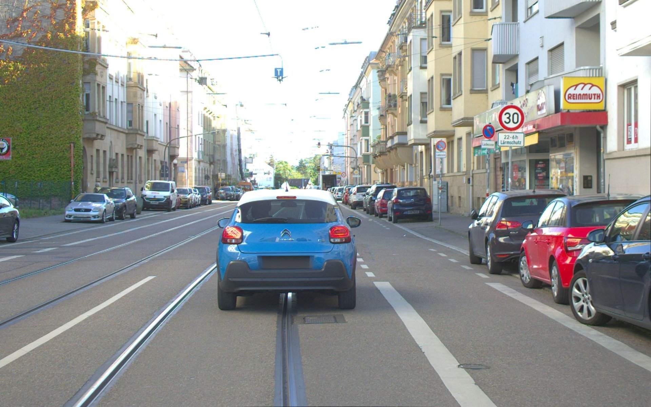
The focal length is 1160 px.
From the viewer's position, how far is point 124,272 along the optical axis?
20373 mm

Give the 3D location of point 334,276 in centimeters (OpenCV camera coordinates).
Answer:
(13, 88, 1330)

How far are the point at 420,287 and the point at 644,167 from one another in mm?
10458

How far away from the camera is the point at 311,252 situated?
13268mm

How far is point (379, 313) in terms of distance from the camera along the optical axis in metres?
13.9

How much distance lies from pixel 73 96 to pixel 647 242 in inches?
2201

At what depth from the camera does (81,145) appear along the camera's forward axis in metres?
64.3

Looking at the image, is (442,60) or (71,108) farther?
(71,108)

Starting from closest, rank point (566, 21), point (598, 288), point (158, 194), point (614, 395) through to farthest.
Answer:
point (614, 395) < point (598, 288) < point (566, 21) < point (158, 194)

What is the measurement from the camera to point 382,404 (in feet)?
26.7

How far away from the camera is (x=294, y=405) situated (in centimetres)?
837

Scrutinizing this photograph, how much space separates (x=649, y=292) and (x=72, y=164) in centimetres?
5606

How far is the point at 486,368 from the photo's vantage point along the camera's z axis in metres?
9.92

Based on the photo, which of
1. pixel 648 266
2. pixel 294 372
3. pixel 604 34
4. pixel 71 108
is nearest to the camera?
pixel 294 372

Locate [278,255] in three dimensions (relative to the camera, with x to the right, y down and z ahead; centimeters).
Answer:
(-51, 64, 1328)

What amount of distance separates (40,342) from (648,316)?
5.81m

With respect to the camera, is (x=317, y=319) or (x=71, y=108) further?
(x=71, y=108)

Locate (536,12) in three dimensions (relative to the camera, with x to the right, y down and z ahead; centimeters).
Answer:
(723, -629, 3931)

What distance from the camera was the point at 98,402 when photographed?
8443mm

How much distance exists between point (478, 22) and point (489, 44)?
39.2 inches

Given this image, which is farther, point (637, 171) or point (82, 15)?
point (82, 15)

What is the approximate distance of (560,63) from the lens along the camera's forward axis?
3562 centimetres

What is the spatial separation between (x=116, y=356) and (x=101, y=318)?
113 inches
